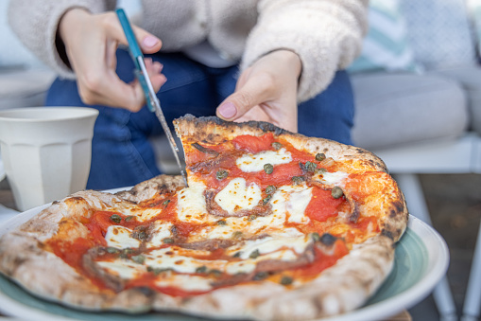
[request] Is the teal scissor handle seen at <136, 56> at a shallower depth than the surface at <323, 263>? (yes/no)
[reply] No.
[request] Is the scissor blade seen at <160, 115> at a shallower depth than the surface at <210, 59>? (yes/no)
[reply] Yes.
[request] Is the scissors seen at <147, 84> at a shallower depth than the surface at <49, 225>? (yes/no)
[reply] No.
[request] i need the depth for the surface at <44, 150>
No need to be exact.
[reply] 63 cm.
